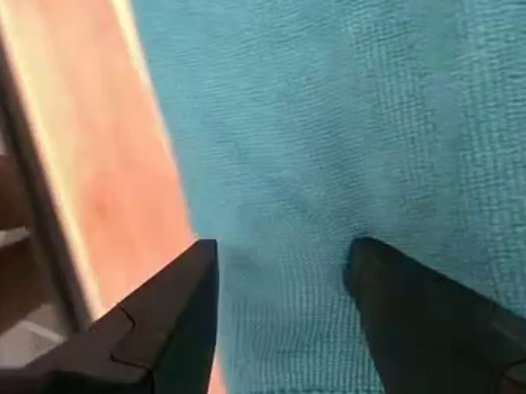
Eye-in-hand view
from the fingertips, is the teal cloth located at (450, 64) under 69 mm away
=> yes
